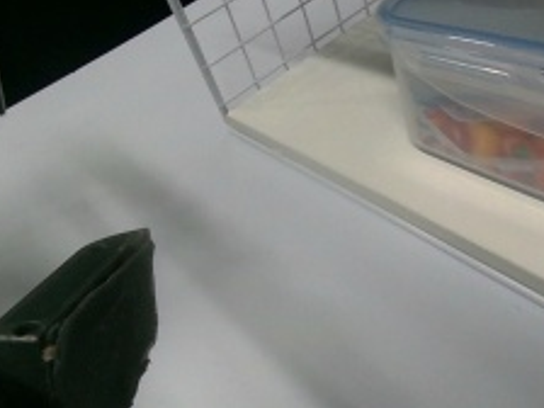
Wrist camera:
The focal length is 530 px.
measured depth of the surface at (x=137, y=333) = 0.085 m
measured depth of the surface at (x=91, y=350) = 0.072 m
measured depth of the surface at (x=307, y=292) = 0.228 m
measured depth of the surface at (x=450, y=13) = 0.197 m
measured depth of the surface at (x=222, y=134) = 0.347 m
